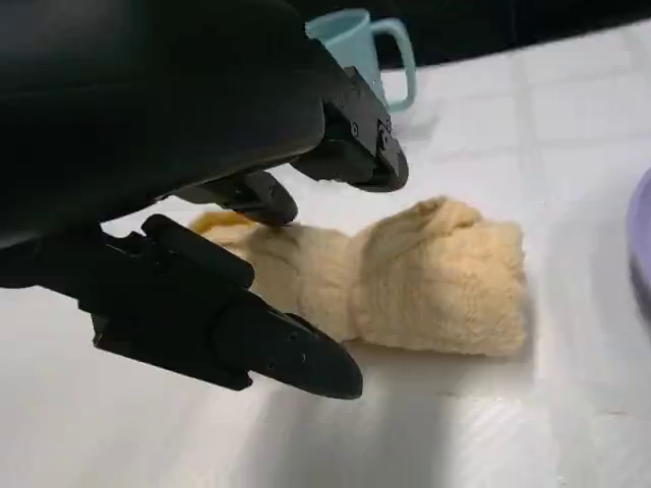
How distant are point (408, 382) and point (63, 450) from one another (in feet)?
0.66

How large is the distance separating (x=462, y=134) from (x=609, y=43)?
0.17 m

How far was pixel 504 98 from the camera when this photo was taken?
34.4 cm

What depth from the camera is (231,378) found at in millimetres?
95

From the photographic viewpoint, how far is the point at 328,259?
182 millimetres

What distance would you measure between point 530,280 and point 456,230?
0.06 m

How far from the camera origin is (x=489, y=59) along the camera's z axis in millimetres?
406

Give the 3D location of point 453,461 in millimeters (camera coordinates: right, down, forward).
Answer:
(48, 85, 156)

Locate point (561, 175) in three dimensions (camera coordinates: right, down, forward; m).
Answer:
(0.146, -0.045, 0.251)

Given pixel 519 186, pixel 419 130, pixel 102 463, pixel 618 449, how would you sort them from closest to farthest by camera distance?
pixel 618 449 → pixel 102 463 → pixel 519 186 → pixel 419 130

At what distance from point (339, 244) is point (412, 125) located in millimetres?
220

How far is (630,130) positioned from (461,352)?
0.20 m

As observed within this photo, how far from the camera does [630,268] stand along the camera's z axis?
0.621 ft

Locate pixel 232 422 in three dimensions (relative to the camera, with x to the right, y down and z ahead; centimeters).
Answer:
(-5.0, 9.0, 20.3)

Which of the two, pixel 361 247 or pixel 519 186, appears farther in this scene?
pixel 519 186

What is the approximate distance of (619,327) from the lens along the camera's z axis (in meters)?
0.17

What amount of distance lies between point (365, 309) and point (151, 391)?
0.484 feet

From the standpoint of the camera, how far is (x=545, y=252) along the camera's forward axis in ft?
0.70

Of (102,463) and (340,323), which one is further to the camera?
(102,463)

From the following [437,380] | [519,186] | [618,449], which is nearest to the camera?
[618,449]

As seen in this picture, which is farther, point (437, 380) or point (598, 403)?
point (437, 380)

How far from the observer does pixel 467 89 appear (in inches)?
14.81

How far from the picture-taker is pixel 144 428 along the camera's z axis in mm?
218
